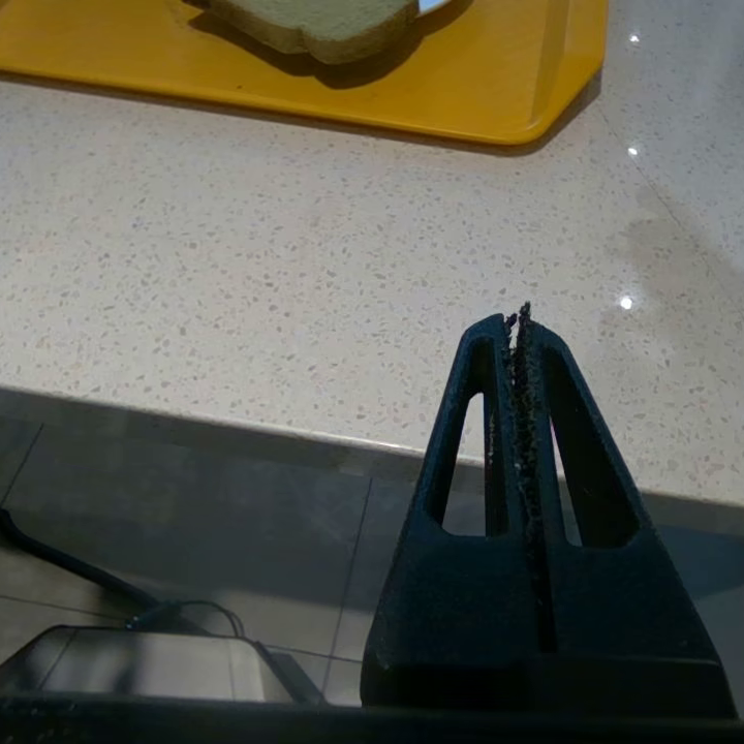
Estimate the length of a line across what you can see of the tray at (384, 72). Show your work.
Real size ≈ 34.7 cm
Edge pixels: (12, 72), (595, 72)
Size in pixels = 595 - 12 = 583 px
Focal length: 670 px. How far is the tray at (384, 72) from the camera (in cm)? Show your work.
Depth = focal length · real size / size in pixels = 670 · 34.7 / 583 = 39.9 cm
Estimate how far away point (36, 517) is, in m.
1.136
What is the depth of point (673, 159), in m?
0.399
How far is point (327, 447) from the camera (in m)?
0.297
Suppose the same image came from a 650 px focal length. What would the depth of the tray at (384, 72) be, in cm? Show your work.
Depth = focal length · real size / size in pixels = 650 · 34.7 / 583 = 38.7 cm
